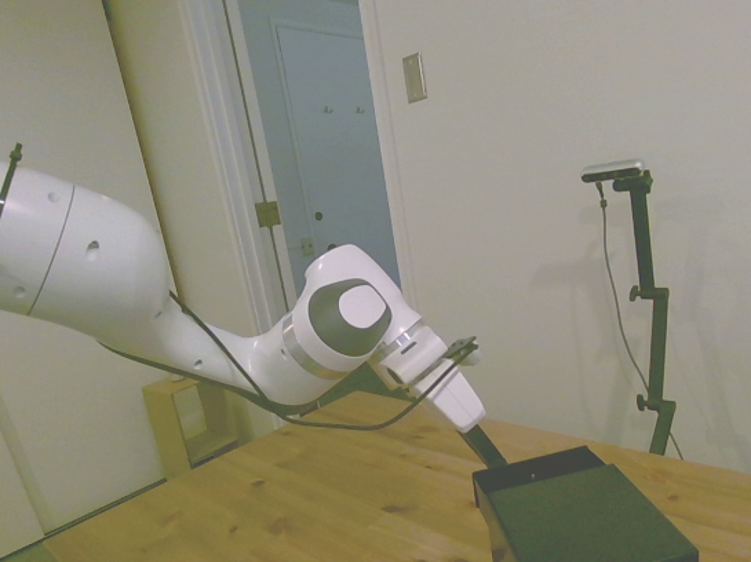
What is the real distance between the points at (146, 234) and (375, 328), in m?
0.227
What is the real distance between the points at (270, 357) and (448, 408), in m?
0.199
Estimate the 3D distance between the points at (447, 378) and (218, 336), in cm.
24.8
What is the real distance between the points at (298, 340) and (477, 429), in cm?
24.7
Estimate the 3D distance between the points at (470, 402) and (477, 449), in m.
0.109
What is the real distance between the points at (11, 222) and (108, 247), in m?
0.058
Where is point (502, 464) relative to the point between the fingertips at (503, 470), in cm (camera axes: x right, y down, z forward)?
-0.3, -0.9, -0.9
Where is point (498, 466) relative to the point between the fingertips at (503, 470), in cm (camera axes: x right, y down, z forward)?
-0.8, -0.8, -1.0
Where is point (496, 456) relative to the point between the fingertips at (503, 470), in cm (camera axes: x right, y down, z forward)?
-1.0, -2.0, -1.2
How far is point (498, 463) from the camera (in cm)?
67.9
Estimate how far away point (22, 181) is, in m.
0.382
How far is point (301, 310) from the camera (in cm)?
55.7
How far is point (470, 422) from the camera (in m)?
0.586
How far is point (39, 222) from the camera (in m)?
0.378
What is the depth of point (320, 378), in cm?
57.6
